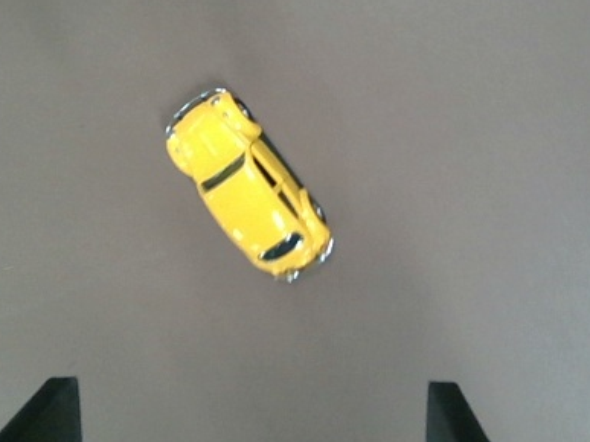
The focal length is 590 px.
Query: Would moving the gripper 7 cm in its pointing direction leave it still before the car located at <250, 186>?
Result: Yes
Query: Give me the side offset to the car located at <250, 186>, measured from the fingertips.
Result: Left: 1.2 cm
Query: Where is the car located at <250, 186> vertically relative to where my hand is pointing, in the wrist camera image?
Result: Up: 4.0 cm
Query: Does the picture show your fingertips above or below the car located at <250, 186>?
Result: Below
